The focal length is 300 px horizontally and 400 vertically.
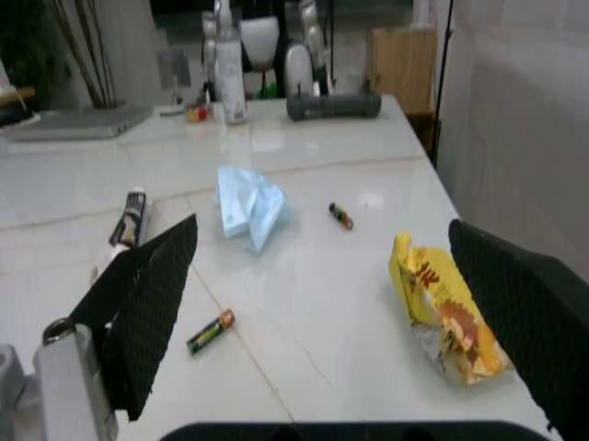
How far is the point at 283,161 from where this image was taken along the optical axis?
1.732ft

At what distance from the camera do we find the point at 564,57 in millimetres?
872

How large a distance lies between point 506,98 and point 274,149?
3.687 ft

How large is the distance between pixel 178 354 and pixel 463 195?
175.0 centimetres

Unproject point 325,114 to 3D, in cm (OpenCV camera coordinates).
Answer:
(7.7, -18.4, 68.2)

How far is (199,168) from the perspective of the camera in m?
0.533

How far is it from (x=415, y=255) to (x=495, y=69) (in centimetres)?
137.3

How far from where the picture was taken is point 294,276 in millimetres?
304

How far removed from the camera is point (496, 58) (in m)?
1.254

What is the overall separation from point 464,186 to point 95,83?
9.262 feet

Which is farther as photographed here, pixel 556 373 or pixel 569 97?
pixel 569 97

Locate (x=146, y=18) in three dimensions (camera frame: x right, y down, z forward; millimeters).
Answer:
(-1185, -1237, 2387)

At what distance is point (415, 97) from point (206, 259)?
6.772ft

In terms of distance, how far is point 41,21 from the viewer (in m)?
2.419

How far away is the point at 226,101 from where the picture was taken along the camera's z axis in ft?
2.265

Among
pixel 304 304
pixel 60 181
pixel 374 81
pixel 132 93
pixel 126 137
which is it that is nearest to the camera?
pixel 304 304

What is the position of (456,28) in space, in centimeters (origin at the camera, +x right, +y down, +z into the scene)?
(94.8, -83.1, 168.7)

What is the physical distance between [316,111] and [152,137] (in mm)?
386

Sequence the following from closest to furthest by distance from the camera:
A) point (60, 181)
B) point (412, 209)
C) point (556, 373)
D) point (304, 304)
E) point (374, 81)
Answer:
point (556, 373), point (304, 304), point (412, 209), point (60, 181), point (374, 81)

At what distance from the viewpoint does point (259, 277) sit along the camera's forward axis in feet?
1.005

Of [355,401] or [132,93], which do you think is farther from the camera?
[132,93]

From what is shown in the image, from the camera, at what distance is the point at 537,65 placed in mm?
989

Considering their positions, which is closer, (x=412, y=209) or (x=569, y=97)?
(x=412, y=209)
